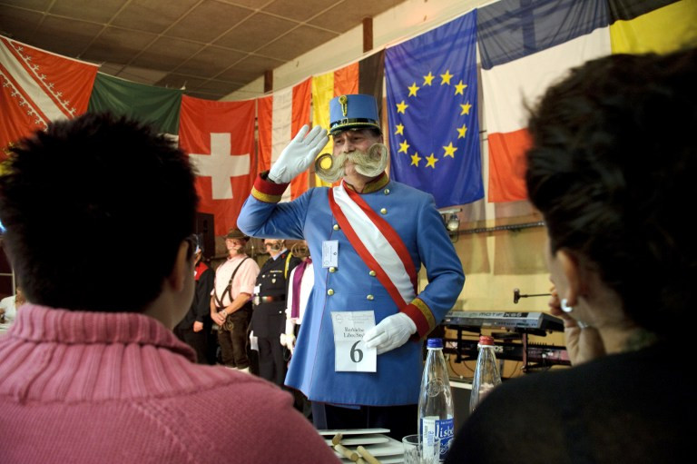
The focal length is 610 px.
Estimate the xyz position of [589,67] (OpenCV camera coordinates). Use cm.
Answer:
(25, -17, 64)

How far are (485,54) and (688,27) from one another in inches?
194

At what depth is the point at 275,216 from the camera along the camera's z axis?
88.9 inches

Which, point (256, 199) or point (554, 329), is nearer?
point (256, 199)

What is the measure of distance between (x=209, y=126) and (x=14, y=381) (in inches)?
297

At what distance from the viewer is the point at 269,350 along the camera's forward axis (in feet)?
19.2

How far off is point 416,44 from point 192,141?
132 inches

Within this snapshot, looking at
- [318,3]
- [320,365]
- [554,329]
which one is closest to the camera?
[320,365]

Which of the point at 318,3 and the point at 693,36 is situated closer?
the point at 693,36

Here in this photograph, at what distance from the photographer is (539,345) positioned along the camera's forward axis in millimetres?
4840

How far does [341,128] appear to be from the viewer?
225 centimetres

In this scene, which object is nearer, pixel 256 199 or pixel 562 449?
pixel 562 449

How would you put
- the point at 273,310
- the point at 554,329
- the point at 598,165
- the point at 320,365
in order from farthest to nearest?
1. the point at 273,310
2. the point at 554,329
3. the point at 320,365
4. the point at 598,165

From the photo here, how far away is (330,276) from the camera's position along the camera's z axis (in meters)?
2.10

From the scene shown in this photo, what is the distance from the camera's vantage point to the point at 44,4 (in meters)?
7.04

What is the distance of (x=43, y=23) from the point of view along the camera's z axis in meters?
7.48

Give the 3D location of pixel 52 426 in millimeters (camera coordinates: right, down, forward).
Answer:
(-321, 210, 656)

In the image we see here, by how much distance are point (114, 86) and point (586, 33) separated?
207 inches

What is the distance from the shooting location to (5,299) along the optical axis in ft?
18.4

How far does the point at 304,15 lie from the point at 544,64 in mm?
3441

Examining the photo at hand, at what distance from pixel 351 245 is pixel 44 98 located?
5780 mm

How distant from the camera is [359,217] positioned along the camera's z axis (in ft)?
6.99

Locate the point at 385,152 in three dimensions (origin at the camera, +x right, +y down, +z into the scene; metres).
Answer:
(0.13, -0.29, 2.19)
